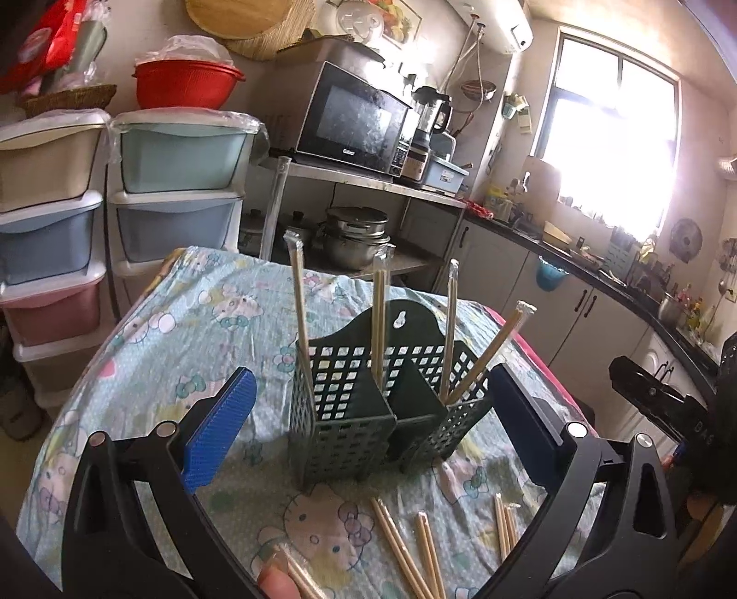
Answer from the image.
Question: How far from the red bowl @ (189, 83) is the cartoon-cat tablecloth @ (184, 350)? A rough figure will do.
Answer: ~21 in

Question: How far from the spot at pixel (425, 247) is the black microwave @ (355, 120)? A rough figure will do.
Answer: ~42 in

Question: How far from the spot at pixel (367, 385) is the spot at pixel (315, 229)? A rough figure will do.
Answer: ~36 in

